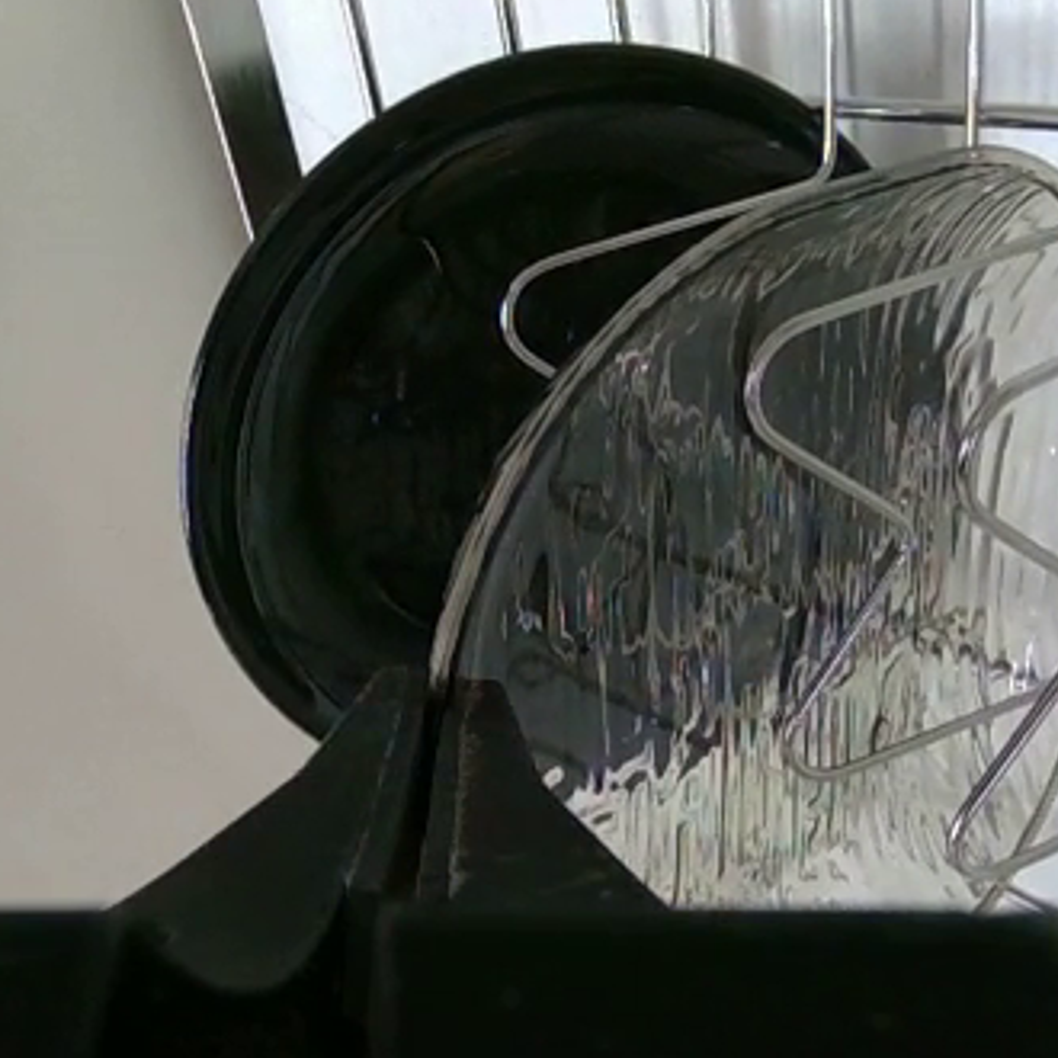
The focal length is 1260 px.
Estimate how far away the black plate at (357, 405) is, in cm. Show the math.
Physical size ≈ 12.3 cm
Opposite edges: (212, 609), (656, 49)
Apparent size = √((656 - 212)² + (609 - 49)²) = 715 px
Distance from the camera = focal length × physical size / apparent size = 1260 × 12.3 / 715 = 21.7 cm
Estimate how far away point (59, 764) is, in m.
0.57
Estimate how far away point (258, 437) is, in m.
0.21
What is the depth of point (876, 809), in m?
0.20
